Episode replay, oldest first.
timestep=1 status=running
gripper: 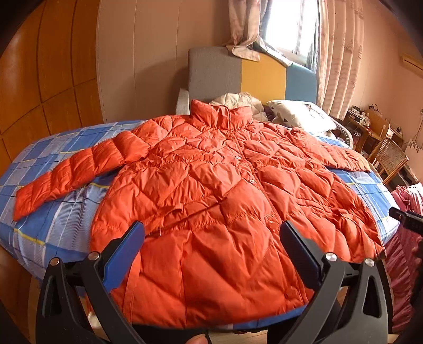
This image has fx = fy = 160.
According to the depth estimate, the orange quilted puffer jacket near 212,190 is 27 cm from the camera.
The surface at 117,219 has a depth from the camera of 20 cm.
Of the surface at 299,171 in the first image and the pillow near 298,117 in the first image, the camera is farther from the pillow near 298,117 in the first image.
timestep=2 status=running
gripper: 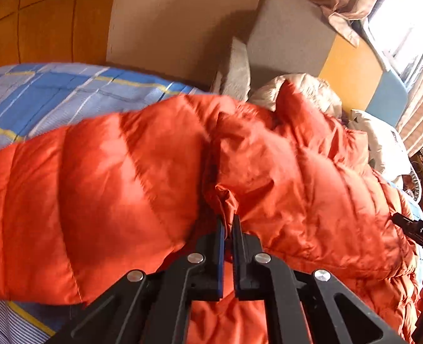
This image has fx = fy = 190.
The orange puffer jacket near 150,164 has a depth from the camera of 15 cm.
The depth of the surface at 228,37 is 95 cm.
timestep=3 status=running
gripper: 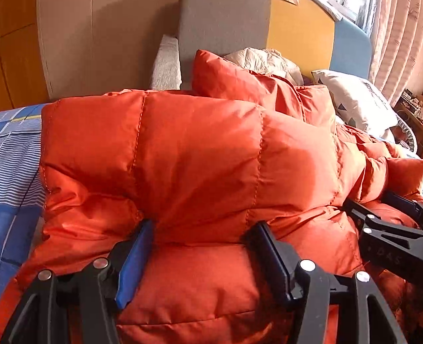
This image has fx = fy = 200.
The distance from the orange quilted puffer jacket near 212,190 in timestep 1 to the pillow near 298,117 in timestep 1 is 86 cm.
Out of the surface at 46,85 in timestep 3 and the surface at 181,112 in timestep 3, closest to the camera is the surface at 181,112 in timestep 3.
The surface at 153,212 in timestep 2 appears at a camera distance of 12 cm.
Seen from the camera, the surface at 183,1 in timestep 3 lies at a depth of 60 cm.
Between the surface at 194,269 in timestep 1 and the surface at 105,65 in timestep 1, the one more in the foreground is the surface at 194,269 in timestep 1.
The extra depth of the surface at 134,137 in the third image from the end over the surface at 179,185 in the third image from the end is 11 cm.
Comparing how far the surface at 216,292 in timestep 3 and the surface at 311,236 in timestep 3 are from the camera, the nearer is the surface at 216,292 in timestep 3.
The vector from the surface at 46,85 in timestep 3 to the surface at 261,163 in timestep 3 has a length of 161 cm.
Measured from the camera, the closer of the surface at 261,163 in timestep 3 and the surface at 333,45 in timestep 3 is the surface at 261,163 in timestep 3.
